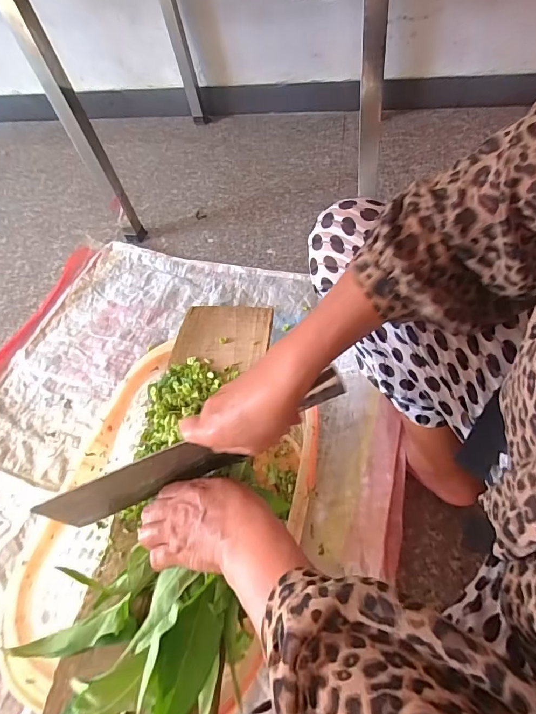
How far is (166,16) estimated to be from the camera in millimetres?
1034

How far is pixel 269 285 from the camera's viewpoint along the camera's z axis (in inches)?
38.27

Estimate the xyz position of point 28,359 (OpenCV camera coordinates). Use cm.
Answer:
(-52.5, -1.1, 97.0)

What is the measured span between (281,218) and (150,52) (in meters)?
0.769

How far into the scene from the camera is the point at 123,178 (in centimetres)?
129.4

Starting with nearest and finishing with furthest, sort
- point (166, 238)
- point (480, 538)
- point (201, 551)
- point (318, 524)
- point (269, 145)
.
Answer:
1. point (201, 551)
2. point (480, 538)
3. point (318, 524)
4. point (166, 238)
5. point (269, 145)

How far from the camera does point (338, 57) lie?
4.004ft

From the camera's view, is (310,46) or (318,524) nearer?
(318,524)

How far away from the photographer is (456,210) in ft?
1.018

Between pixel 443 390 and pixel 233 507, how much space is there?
239mm

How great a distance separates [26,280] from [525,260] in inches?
46.22

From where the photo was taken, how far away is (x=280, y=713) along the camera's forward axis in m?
0.251

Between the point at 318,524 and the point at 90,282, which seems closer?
the point at 318,524

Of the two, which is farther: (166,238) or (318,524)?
(166,238)

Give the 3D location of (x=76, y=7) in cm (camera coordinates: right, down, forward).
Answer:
(-56.1, -102.8, 108.9)

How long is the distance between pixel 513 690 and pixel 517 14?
5.625 ft

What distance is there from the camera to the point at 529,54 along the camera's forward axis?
3.961 feet

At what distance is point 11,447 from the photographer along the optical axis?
0.860 metres

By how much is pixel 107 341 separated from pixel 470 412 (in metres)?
0.777

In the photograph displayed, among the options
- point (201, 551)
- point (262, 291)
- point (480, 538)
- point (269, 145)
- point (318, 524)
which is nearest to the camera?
point (201, 551)

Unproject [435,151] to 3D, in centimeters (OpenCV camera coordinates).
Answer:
(53.6, -66.2, 119.7)

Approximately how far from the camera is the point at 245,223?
111.4 centimetres

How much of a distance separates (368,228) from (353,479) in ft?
1.418
